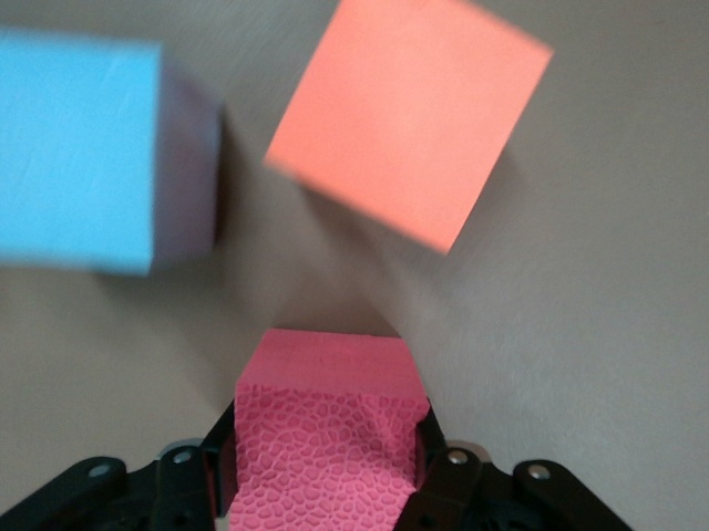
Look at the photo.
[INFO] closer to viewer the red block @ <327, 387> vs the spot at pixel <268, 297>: the red block @ <327, 387>
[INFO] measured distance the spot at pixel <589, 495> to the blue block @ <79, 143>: 16.0 cm
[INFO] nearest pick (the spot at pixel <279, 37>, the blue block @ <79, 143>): the blue block @ <79, 143>
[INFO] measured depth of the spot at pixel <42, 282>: 18.5 cm
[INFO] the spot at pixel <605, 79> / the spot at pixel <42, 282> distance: 25.4 cm
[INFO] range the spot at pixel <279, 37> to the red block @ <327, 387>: 13.9 cm
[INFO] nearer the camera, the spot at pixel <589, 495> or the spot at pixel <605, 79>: the spot at pixel <589, 495>
